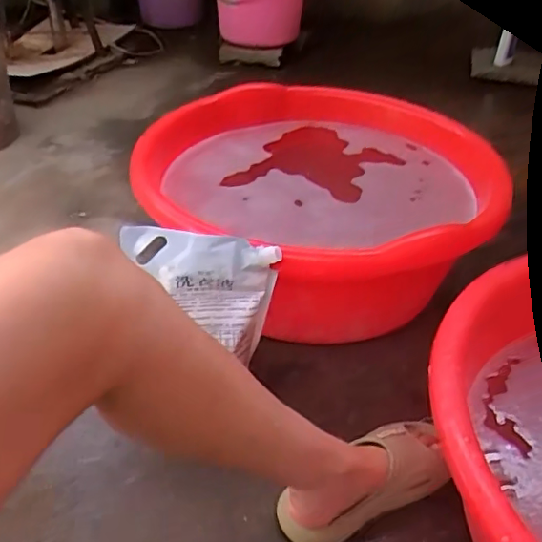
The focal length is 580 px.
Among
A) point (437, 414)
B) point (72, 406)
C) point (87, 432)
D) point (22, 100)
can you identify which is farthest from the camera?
point (22, 100)

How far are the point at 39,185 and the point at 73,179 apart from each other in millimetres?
75

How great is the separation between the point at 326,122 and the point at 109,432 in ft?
2.338

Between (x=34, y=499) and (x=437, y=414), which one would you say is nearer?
(x=437, y=414)

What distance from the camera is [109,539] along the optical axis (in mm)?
636

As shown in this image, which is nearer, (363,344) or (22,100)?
(363,344)

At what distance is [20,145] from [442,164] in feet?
3.295

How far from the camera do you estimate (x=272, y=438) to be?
20.57 inches

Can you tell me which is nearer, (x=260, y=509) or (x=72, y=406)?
(x=72, y=406)

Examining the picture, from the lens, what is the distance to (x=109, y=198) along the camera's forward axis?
1215 mm

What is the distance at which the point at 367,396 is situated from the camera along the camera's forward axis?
32.07 inches

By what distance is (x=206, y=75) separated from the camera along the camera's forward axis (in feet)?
6.277

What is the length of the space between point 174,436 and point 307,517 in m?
0.223

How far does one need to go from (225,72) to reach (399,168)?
3.715 feet

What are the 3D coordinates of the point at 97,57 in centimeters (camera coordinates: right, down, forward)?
(-54.6, -67.2, 181.4)

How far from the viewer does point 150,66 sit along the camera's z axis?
194.5 centimetres

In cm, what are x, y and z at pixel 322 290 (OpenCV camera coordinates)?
(7.1, 2.7, 80.2)

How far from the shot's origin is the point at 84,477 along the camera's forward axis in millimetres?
696

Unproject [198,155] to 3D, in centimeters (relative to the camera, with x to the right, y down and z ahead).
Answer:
(-13.1, -20.8, 103.2)

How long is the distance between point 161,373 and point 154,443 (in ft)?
0.299

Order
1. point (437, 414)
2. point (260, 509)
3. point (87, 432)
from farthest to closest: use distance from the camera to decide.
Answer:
point (87, 432) → point (260, 509) → point (437, 414)

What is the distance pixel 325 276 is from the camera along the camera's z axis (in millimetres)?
720

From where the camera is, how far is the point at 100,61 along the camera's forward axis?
1829 millimetres
